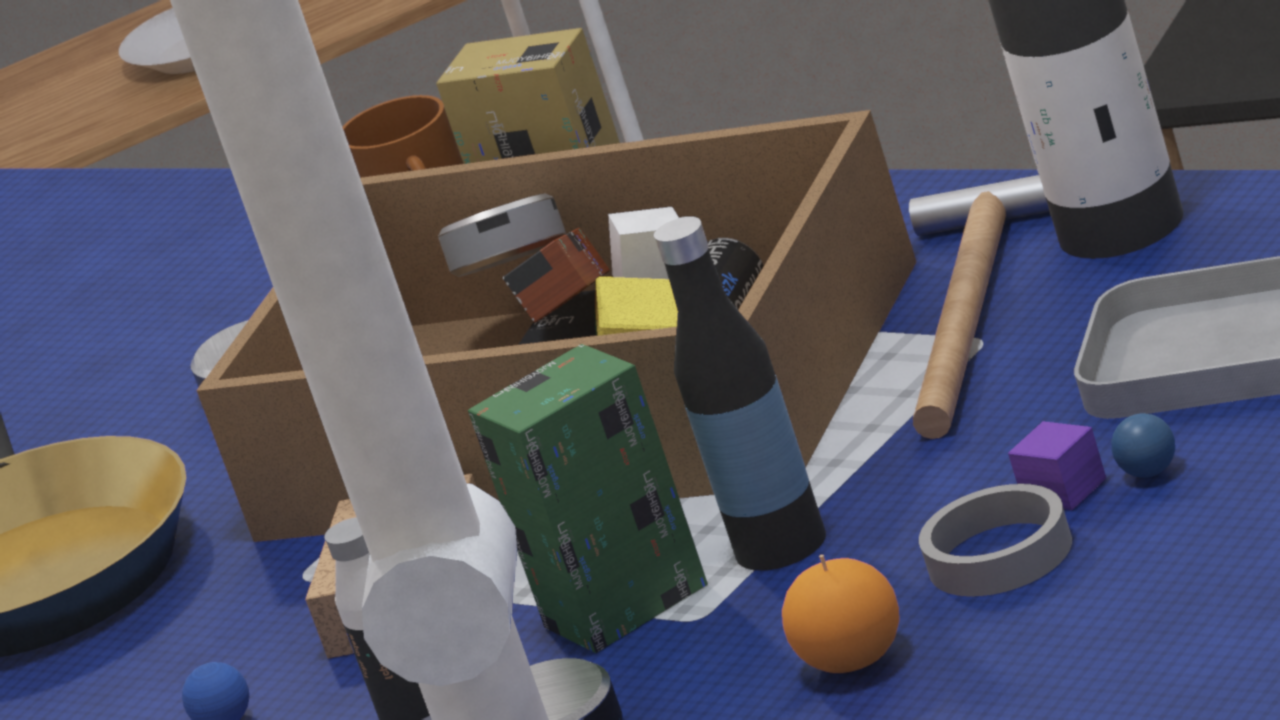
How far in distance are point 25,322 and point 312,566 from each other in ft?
1.945

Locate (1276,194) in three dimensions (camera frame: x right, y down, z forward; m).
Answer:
(0.433, -0.113, 3.515)

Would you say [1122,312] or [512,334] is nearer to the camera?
[1122,312]

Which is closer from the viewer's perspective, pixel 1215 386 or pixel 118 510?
pixel 1215 386

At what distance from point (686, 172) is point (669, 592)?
44.5cm

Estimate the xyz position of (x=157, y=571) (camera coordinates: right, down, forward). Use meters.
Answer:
(-0.327, 0.143, 3.497)

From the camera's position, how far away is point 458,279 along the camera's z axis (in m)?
3.701

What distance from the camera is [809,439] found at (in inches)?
132.86

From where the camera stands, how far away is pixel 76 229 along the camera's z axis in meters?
4.094

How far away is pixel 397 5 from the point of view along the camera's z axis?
467.1cm

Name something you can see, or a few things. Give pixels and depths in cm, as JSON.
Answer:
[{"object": "hammer", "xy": [965, 282], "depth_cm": 347.8}, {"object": "can", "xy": [501, 234], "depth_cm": 356.0}]

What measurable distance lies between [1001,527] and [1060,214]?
0.363 m

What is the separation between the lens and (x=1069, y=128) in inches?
136.36

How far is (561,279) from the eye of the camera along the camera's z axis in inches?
134.14

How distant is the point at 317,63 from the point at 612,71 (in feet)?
6.291

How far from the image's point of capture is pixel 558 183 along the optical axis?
3633 millimetres

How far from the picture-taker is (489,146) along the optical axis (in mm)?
3695
